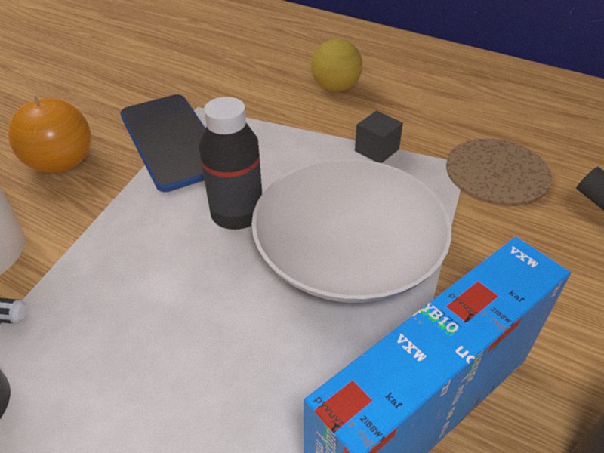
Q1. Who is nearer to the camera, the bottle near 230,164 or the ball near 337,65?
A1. The closer one is the bottle.

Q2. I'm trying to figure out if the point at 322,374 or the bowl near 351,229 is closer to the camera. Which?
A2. That would be the point at 322,374.

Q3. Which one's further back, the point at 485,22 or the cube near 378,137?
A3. The point at 485,22 is further away.

